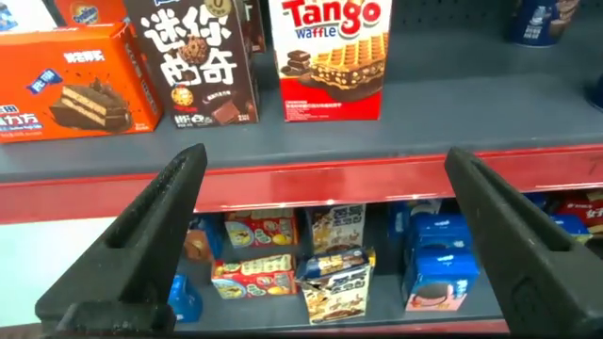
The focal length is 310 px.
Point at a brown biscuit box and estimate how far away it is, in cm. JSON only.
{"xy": [194, 61], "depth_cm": 27.7}
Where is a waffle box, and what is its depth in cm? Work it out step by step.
Location: (332, 56)
Edge pixels: (276, 61), (386, 61)
Apparent size = 386 − 276 = 110 px
Actual size ≈ 9.9 cm
Depth = focal length × actual size ÷ apparent size = 310 × 9.9 ÷ 110 = 27.9 cm
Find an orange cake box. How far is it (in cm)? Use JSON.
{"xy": [66, 80], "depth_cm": 28.7}
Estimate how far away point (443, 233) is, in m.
0.532
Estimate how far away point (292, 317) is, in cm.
57.7
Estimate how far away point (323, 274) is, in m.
0.472
